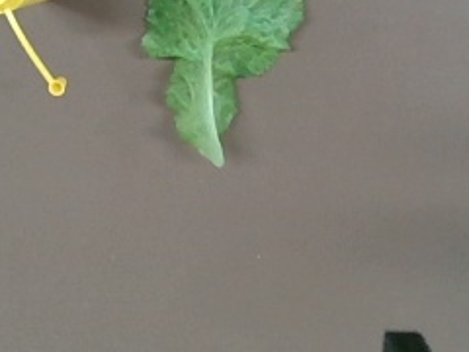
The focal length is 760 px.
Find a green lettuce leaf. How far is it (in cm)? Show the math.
Pixel: (227, 6)
Endpoints: (150, 5), (265, 71)
Span in pixels = √((265 − 150)² + (71 − 5)²) = 133 px
Real span ≈ 10.4 cm
Distance from the camera = focal length × real span / span in pixels = 760 × 10.4 / 133 = 59.4 cm
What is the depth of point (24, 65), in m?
0.604
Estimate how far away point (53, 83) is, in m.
0.530
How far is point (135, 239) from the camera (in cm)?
62.9
